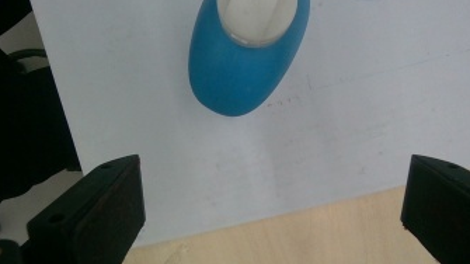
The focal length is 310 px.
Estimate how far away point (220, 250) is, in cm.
33.2
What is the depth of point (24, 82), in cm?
46.0
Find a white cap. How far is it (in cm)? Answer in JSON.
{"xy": [257, 6], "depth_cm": 11.6}
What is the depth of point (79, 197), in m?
0.070
